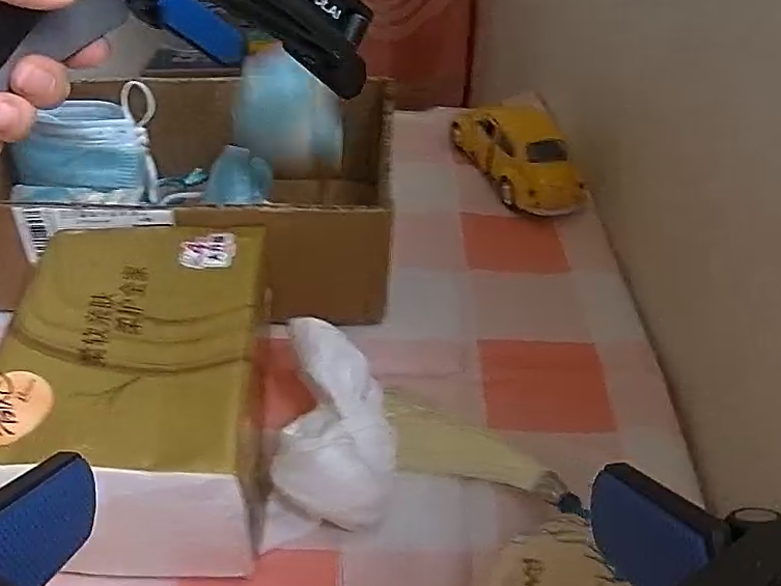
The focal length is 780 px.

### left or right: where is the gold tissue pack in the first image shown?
Left.

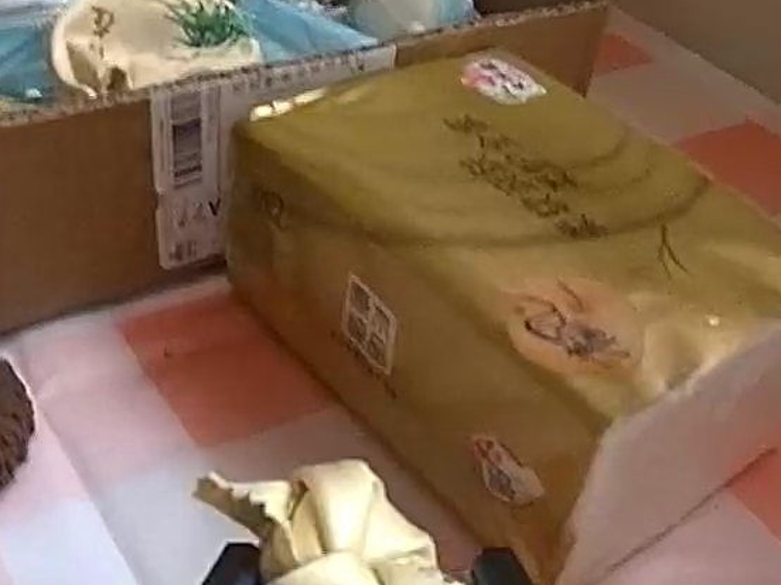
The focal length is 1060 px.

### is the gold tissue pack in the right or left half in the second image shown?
Right.

